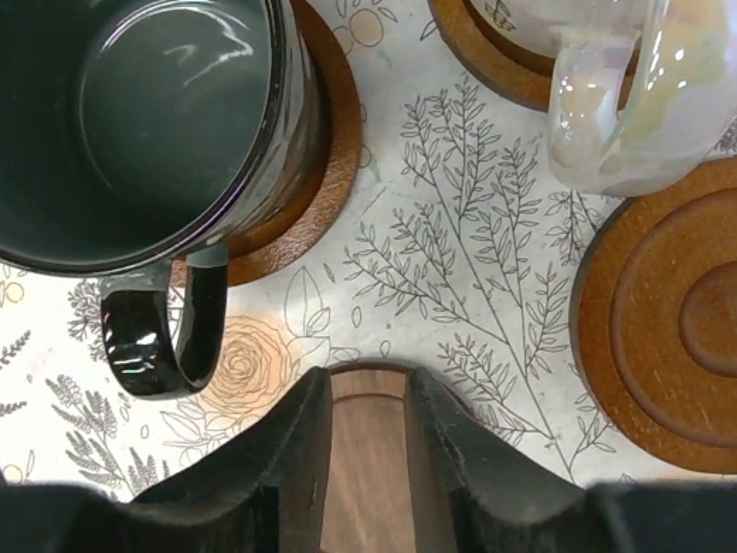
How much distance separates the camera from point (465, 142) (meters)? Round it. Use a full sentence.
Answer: From where the picture was taken, point (465, 142) is about 0.22 meters away.
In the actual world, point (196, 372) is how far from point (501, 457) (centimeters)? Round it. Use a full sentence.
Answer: The distance of point (196, 372) from point (501, 457) is about 9 centimeters.
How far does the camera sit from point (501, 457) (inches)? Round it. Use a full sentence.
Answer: Point (501, 457) sits 3 inches from the camera.
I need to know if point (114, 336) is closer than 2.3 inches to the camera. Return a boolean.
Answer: false
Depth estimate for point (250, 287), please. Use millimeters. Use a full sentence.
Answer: In this image, the depth of point (250, 287) is roughly 224 millimeters.
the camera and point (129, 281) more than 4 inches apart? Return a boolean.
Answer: true
